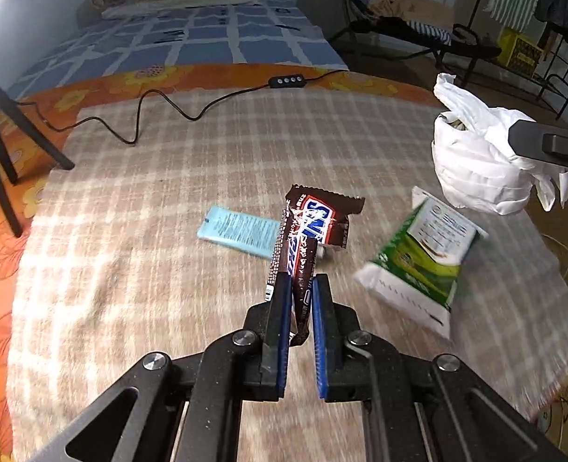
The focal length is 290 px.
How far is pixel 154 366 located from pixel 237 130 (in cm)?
31.1

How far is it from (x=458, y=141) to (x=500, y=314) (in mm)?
214

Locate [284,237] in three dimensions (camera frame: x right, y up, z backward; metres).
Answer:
(0.000, -0.003, -0.145)

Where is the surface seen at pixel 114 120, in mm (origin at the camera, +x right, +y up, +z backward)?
(-234, 144, -324)

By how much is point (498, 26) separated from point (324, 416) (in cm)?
219.9

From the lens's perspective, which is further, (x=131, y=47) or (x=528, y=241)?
(x=131, y=47)

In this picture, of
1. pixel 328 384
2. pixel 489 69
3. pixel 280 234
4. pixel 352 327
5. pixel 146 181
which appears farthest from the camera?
pixel 489 69

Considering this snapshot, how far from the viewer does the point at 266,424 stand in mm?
167

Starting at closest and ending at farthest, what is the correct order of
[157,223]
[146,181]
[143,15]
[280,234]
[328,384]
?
[328,384] < [280,234] < [157,223] < [146,181] < [143,15]

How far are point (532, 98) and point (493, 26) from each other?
109.9cm

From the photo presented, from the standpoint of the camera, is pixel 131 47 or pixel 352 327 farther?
pixel 131 47

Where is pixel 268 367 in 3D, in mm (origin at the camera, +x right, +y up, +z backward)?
(-5, -38, -73)

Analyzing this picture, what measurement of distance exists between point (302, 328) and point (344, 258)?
0.471 ft

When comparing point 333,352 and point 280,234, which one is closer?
point 333,352

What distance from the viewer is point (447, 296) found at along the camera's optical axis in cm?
20.1

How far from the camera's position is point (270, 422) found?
6.62 inches

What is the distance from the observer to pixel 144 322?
0.196 metres

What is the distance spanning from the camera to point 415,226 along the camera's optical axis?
0.243 m

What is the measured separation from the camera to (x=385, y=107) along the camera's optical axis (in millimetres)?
416

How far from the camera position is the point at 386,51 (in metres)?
1.523

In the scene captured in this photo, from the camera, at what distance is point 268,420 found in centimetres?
16.9

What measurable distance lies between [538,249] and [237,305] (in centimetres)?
39.6

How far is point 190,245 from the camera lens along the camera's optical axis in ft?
0.785
